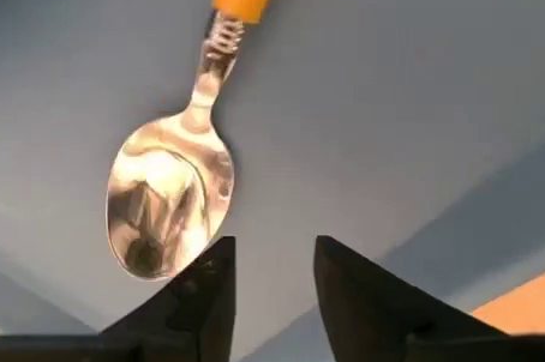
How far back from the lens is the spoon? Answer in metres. 0.13m
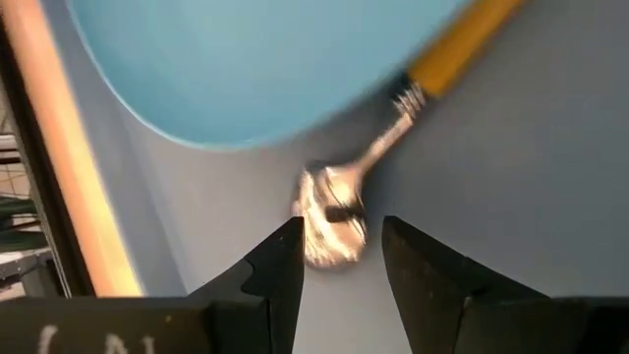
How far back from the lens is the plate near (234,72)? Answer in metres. 0.16m
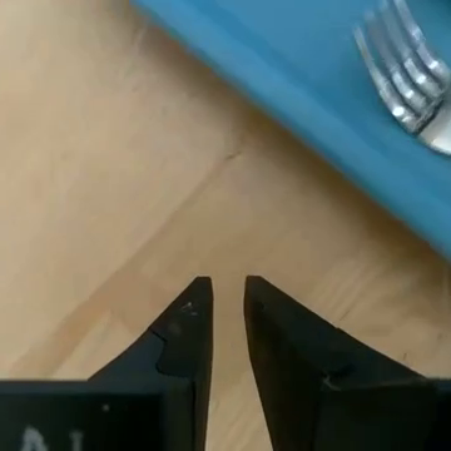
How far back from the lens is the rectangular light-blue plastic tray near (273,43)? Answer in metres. 0.13m
